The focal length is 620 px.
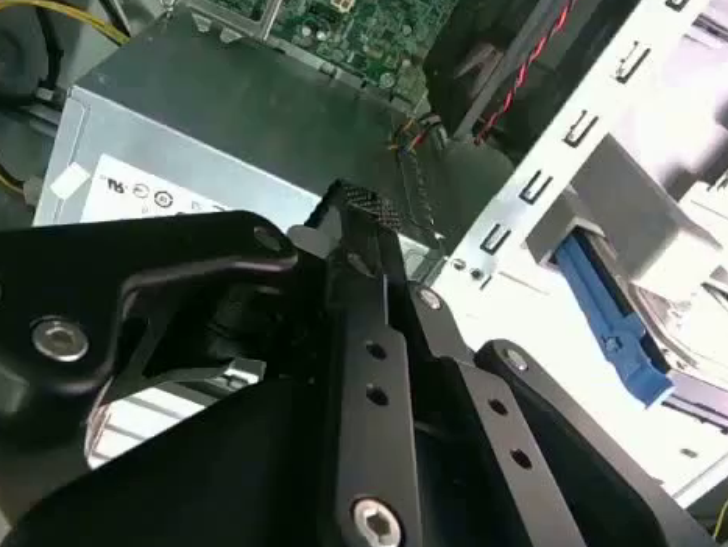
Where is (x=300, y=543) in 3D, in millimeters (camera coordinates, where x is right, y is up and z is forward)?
(-7, -28, 65)

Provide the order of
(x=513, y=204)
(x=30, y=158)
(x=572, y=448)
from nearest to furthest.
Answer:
1. (x=572, y=448)
2. (x=513, y=204)
3. (x=30, y=158)

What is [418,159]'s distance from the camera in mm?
283

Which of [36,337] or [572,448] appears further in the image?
[572,448]

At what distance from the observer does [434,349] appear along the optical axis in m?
0.109

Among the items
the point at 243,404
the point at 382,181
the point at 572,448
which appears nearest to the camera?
the point at 243,404

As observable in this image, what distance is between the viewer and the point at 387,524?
2.61 inches

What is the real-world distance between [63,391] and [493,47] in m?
0.180

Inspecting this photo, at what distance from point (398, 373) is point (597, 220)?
240 millimetres

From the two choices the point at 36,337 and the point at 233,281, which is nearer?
the point at 36,337

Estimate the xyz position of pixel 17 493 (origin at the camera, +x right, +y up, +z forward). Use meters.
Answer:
(-0.036, -0.023, 0.062)

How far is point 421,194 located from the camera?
0.257 meters

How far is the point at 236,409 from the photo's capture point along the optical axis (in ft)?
0.266

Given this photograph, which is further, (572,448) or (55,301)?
(572,448)

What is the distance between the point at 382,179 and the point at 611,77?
0.325 feet

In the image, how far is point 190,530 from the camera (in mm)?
61

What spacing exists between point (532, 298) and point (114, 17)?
31.7 cm

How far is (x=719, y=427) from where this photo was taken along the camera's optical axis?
290 mm

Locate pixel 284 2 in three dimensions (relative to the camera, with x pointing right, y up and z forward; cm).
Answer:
(-4.0, 13.7, 30.7)

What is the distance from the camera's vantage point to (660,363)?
273 millimetres

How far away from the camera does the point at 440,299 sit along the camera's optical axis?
0.130 metres

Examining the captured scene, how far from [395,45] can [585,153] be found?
16.3 cm

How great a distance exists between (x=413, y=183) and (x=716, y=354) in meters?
0.165
